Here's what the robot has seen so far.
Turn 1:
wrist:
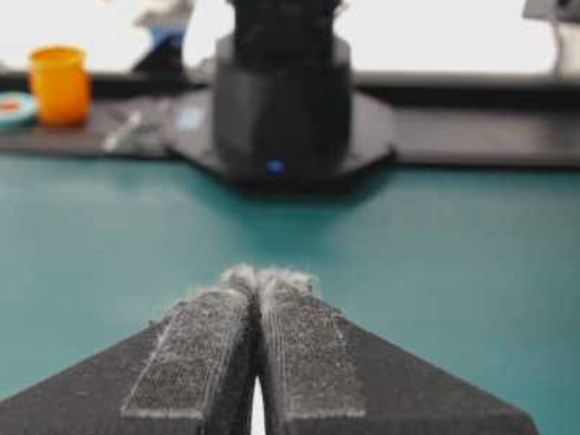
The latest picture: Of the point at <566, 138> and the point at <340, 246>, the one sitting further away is the point at <566, 138>.
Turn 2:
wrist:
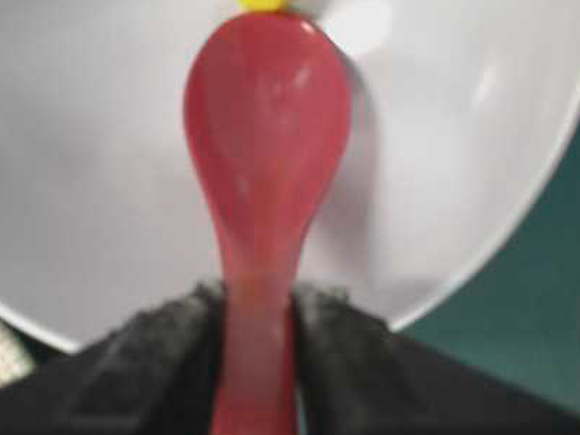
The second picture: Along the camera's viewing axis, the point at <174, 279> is 205 millimeters out.
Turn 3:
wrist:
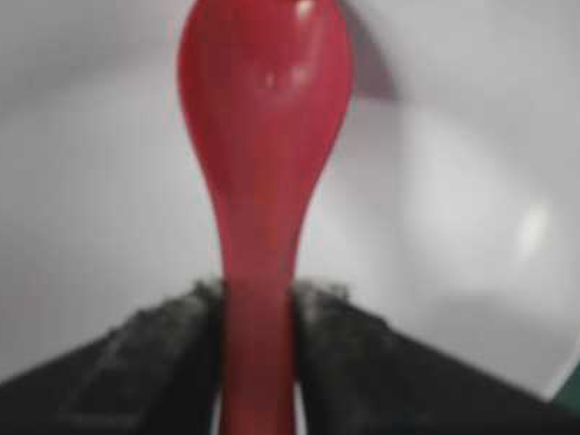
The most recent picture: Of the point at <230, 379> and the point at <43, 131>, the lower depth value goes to the point at <230, 379>.
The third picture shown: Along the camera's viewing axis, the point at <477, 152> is 215 millimeters out.
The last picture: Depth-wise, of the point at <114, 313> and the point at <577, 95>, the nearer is the point at <577, 95>.
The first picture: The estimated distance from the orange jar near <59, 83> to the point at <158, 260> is 245 millimeters.
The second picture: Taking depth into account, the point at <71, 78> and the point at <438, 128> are 91 millimeters apart.
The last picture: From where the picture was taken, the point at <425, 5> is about 211 millimeters away.
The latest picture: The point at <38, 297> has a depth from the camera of 221 millimeters.
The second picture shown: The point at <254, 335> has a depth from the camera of 159 millimeters.
